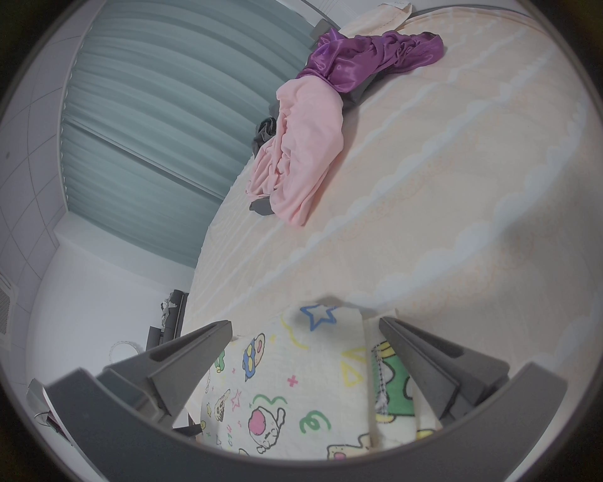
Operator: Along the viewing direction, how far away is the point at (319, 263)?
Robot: Approximately 153 millimetres
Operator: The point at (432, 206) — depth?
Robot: Approximately 89 millimetres
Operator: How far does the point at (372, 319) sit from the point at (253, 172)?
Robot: Approximately 295 millimetres
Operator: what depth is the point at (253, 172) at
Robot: Approximately 284 millimetres
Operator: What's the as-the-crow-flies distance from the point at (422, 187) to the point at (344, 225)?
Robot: Approximately 74 millimetres
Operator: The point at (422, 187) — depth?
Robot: Approximately 98 millimetres
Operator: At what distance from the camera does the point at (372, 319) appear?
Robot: Approximately 93 millimetres
